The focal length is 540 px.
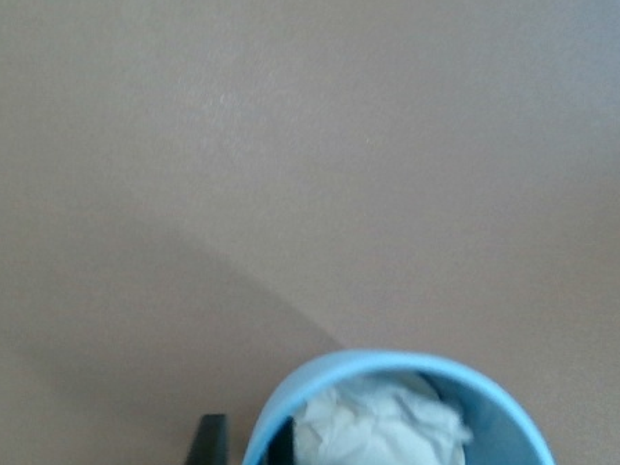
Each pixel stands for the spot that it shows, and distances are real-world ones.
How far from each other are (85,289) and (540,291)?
7.64 inches

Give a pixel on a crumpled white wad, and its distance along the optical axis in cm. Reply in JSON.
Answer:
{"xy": [379, 432], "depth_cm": 16.2}

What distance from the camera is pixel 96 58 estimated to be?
216 millimetres

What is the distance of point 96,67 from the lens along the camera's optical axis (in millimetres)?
216

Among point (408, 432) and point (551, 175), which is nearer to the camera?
point (408, 432)

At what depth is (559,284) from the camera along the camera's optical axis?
24.1 centimetres

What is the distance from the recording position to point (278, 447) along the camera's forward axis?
5.46 inches

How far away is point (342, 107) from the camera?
0.230 metres

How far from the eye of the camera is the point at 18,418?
0.207m

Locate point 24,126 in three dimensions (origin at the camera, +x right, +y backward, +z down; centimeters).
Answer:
(-11.6, -21.1, -4.3)

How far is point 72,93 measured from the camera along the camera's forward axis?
0.703ft

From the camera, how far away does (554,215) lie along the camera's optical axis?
9.52 inches

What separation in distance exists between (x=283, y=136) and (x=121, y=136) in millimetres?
67

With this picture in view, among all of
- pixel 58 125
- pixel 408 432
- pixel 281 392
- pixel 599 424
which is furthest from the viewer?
pixel 599 424

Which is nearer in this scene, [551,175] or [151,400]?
[151,400]

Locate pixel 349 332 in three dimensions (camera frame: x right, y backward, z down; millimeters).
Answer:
(16, -227, 42)

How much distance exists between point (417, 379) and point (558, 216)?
11.4 centimetres

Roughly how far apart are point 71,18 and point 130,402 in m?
0.159
